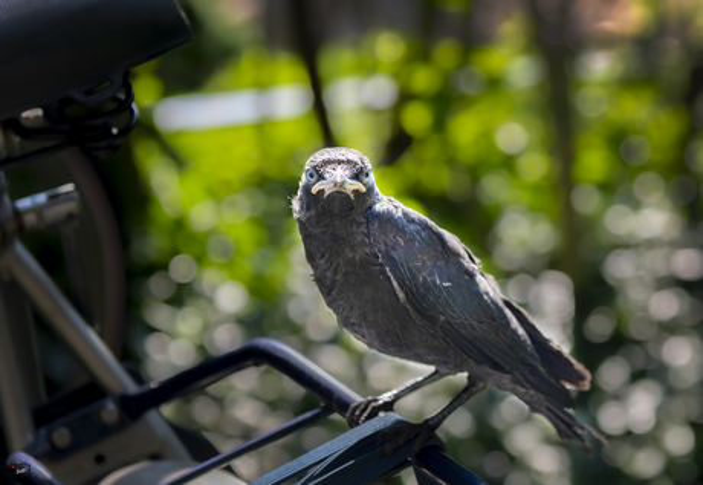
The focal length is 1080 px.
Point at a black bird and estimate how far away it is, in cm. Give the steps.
Location: (424, 299)
Opposite edges: (301, 185), (589, 452)
Size in pixels = √((589 - 301)² + (452 - 185)²) = 393 px
Physical size ≈ 25.5 cm
Depth = focal length · physical size / size in pixels = 1080 · 25.5 / 393 = 70.1 cm
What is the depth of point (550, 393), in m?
0.745
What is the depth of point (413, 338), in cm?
71.4
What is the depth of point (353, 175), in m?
0.640
